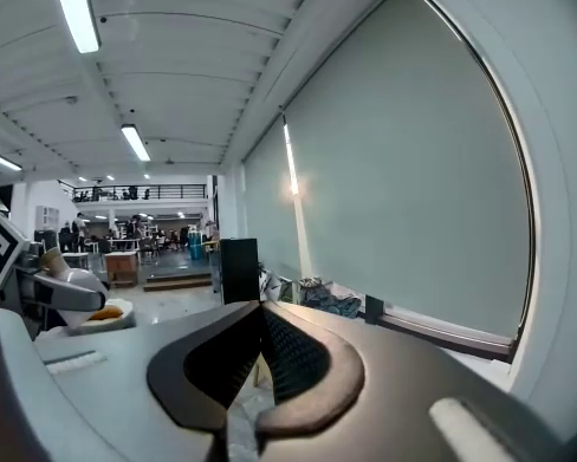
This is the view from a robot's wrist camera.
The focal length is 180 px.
Find which of the spot at pixel (343,140) and the spot at pixel (319,161) lies farther from the camera. Reply in plain English. The spot at pixel (319,161) sits farther back.
need distance the spot at pixel (319,161) to the spot at pixel (273,125)
Answer in m. Reply in plain English. I'd say 1.19 m.
Looking at this photo, what's the depth of the spot at pixel (144,228) in m? Reply in plain English. 4.65 m, roughly.
Can you tell me which is farther away, the spot at pixel (331,177) or the spot at pixel (131,231)? Reply in plain English. Probably the spot at pixel (131,231).
hey which is further back, the spot at pixel (107,213) or the spot at pixel (273,125)
Reply in plain English. The spot at pixel (107,213), it's more distant.
Not the pixel distance, the real one: how far is the spot at pixel (131,231) from the spot at pixel (144,228) in m? Reply in plain English. They're about 0.45 m apart.
The spot at pixel (331,177) and the spot at pixel (107,213): distance in m? Reply in plain English. Somewhere around 6.71 m.
